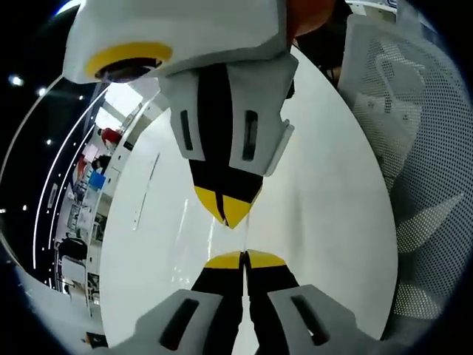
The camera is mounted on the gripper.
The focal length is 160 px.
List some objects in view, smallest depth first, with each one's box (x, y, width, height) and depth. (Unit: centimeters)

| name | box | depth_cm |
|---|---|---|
| white cabinet | [103, 167, 17, 30] | 179.6 |
| white cabinet | [109, 146, 22, 26] | 201.5 |

